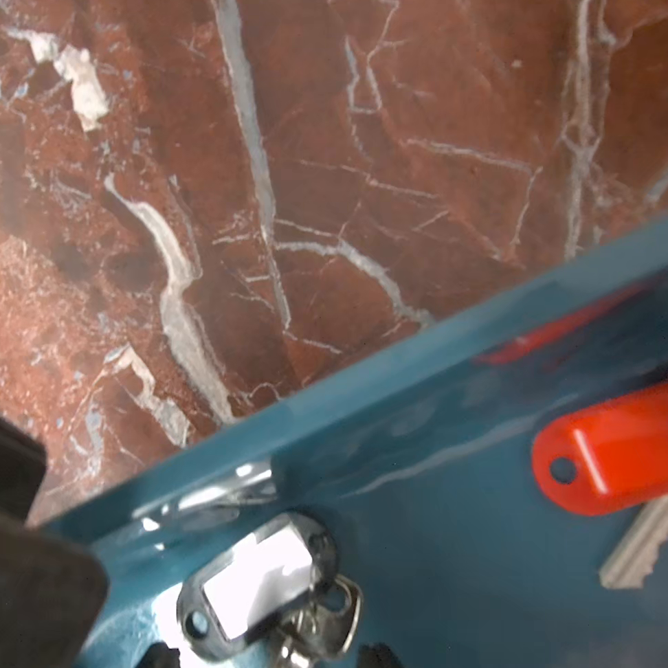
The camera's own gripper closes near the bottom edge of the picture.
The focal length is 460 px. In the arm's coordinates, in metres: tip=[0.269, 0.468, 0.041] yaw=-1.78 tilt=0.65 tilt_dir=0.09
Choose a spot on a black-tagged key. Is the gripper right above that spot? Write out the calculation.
Black-tagged key: pixel (258, 589)
Where the gripper would land: (288, 627)
Offset right in the picture ≈ -0.007 m
Offset up in the picture ≈ 0.009 m
Picture right, in the arm's axes = (cos(yaw), sin(yaw)) = (cos(-1.78), sin(-1.78)) = (-0.208, -0.978)
Picture up, in the arm's axes = (-sin(yaw), cos(yaw)) = (0.978, -0.208)
Move = offset right * picture right + offset up * picture up = -0.007 * (-0.208, -0.978) + 0.009 * (0.978, -0.208) = (0.010, 0.005) m
Target = tip + move = (0.269, 0.468) + (0.010, 0.005) = (0.279, 0.473) m
Length of the move = sqrt(0.010^2 + 0.005^2) = 0.011 m
Lined up (within 0.02 m)? 0.011 < 0.02, so yes
